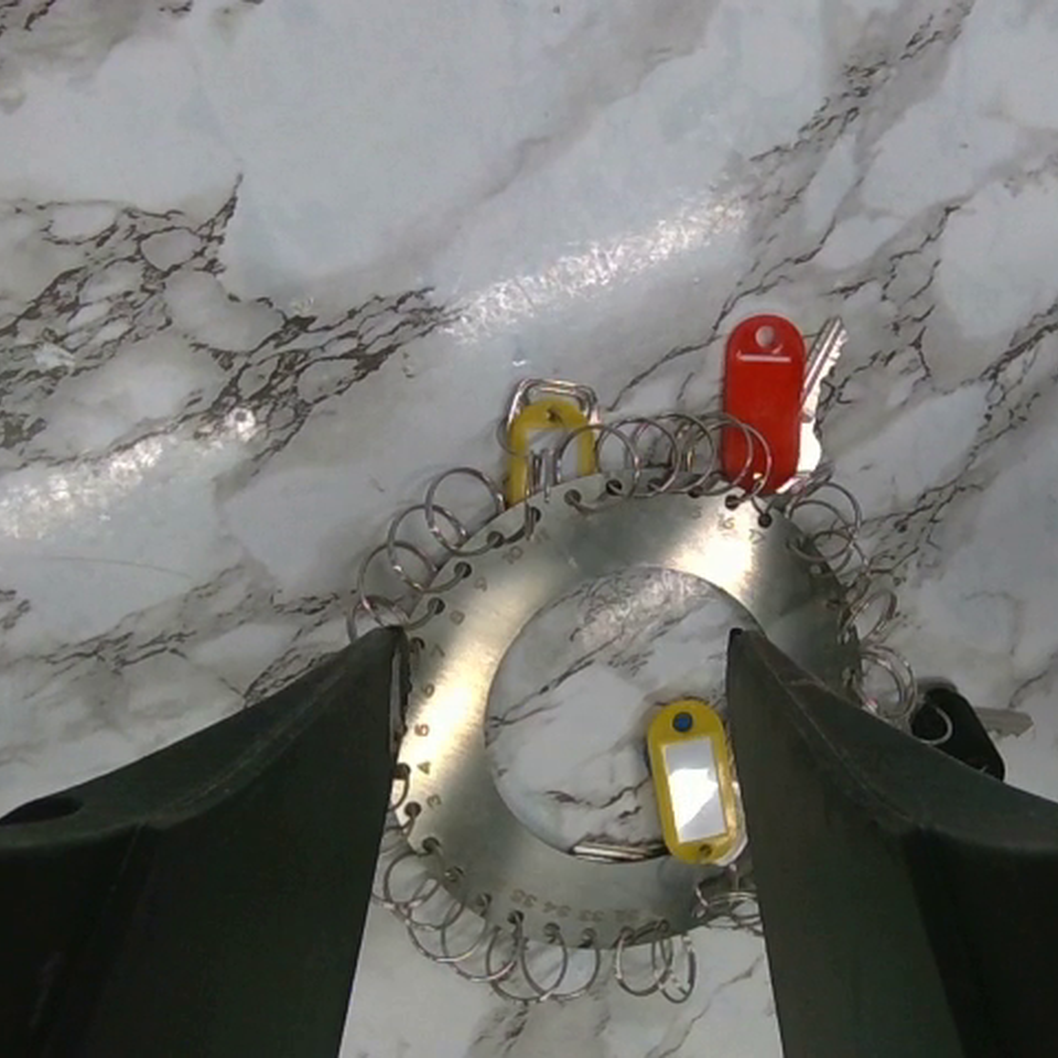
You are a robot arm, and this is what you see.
**Question:** Reading the scene right to left like a line of text, which comes first, the red tag at (763, 369) or the yellow key at (543, 417)?
**Answer:** the red tag

**Question:** Stitching this image onto the left end of a panorama, would the red tag at (763, 369) sit nearer the stitch line than the far edge?
**Answer:** yes

**Question:** Cropping away the upper part of the picture bit by bit, which of the red tag at (763, 369) or the yellow tag at (691, 761) is the last to remain?
**Answer:** the yellow tag

